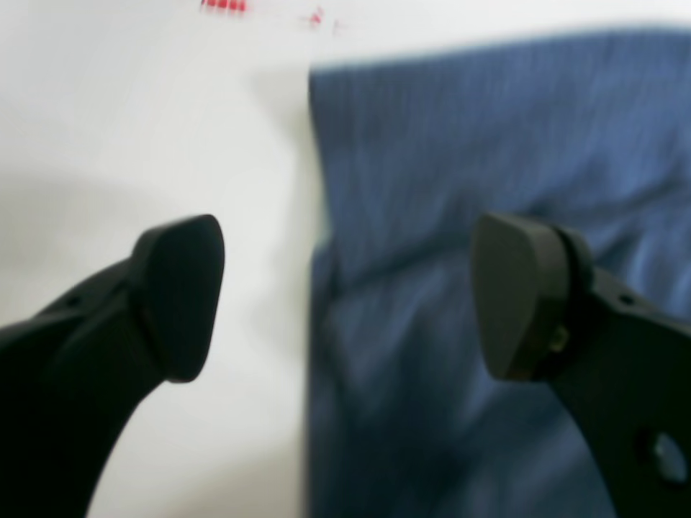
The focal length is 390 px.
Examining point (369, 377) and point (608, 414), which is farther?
point (369, 377)

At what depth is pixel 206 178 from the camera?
0.205 m

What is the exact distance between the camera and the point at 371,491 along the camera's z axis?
19.8 cm

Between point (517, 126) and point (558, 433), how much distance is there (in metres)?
0.164

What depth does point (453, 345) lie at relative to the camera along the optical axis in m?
0.194

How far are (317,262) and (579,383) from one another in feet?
0.471

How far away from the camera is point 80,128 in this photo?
0.202 metres

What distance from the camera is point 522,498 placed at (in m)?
0.197

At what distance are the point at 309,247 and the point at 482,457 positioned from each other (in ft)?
0.457

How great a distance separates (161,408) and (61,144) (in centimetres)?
14.2

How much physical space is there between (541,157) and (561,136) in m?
0.017

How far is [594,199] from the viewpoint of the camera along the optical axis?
0.212 m

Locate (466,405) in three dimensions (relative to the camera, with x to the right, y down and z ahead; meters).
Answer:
(0.061, 0.073, 0.193)

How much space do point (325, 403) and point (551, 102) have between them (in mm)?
205

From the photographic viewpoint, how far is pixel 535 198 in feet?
0.687

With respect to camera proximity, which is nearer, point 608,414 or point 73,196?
point 608,414

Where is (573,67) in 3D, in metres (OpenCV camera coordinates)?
(0.129, -0.108, 0.216)

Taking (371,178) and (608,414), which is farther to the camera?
(371,178)

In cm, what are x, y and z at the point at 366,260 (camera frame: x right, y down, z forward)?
(1.1, 0.1, 20.1)

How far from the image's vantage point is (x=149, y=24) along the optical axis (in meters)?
0.206

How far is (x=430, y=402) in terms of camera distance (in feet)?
0.637
